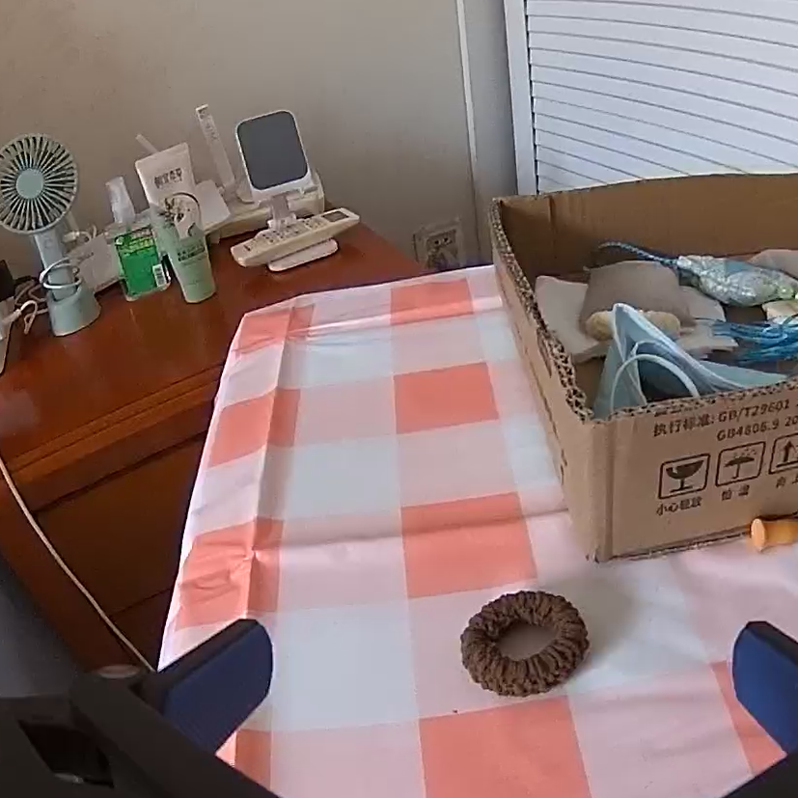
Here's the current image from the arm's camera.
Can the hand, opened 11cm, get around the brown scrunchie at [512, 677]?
yes
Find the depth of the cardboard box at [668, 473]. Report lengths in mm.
~267mm
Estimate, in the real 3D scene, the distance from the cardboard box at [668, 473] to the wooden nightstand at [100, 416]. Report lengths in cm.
~46.4cm
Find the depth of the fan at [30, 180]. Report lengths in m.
~0.563m
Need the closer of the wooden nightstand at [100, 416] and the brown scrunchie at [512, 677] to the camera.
the brown scrunchie
